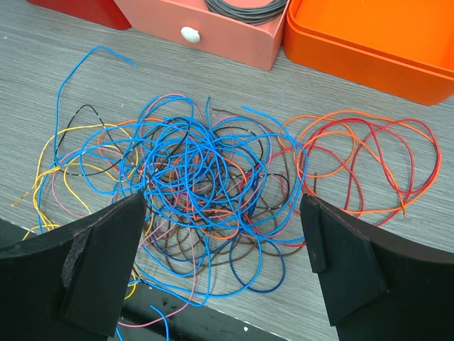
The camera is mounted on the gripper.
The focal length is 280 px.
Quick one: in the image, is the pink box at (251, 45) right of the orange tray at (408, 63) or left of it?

Left.

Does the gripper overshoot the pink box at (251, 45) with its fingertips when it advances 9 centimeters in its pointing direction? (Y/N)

N.

